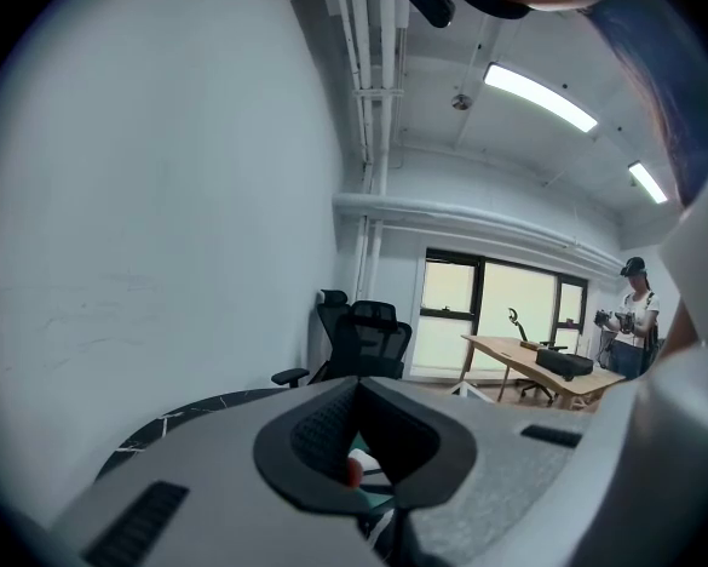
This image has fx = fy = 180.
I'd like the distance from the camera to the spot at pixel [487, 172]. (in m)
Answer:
2.11
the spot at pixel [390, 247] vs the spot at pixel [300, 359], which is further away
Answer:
spot at pixel [390, 247]
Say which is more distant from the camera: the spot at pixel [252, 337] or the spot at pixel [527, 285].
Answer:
spot at pixel [527, 285]
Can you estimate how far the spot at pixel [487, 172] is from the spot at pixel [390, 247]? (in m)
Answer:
1.91
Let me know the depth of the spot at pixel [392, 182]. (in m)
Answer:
2.18
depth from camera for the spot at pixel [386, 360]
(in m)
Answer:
1.11
